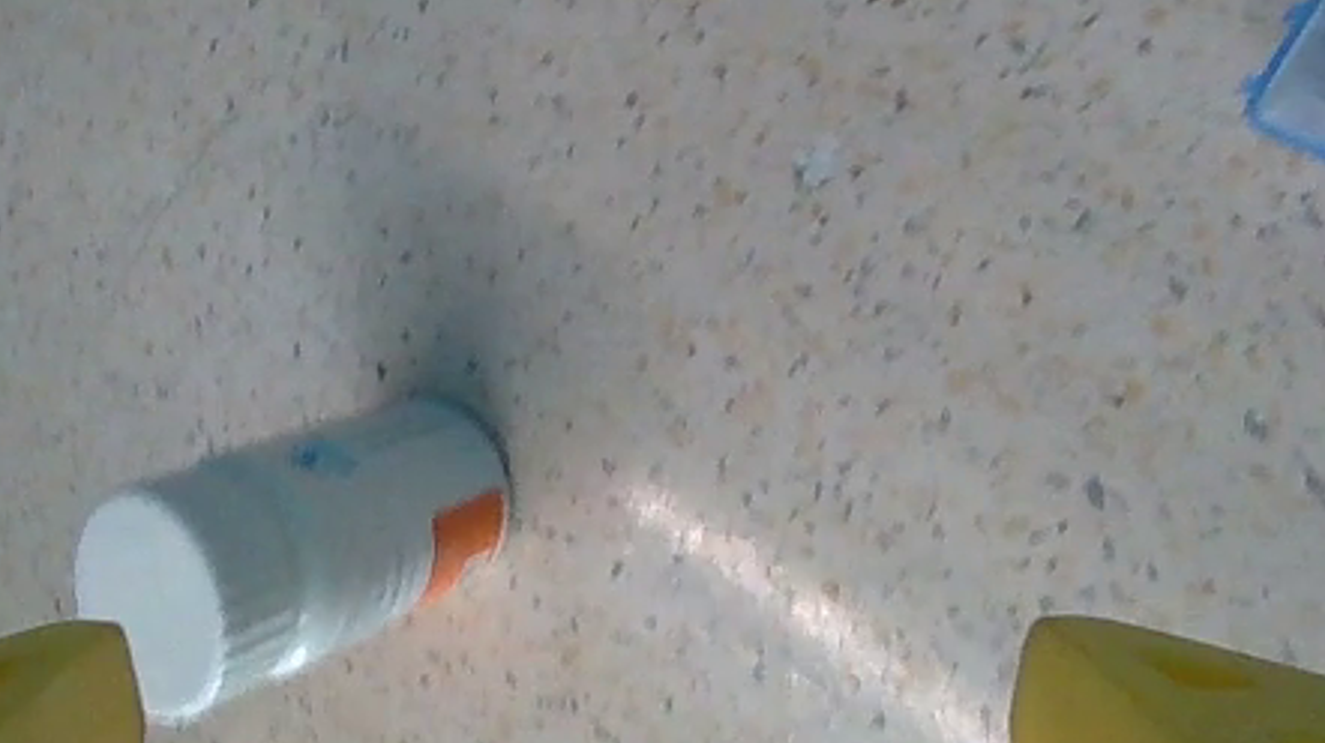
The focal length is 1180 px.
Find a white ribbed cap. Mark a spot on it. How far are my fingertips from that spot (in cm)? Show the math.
Where the fingertips would meet: pixel (573, 678), depth ≈ 9.3 cm
White ribbed cap: pixel (196, 573), depth ≈ 19.3 cm
Ahead = object depth − fingertip depth = 19.3 − 9.3 = 10.0 cm
Right of the fingertips ≈ -6.1 cm
Down from the fingertips ≈ 2.0 cm
Total distance = √(ahead² + right² + down²) = √(10.0² + (-6.1)² + 2.0²) = 11.9 cm
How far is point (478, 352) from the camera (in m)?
0.261
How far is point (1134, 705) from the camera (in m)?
0.076
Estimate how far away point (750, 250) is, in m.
0.223
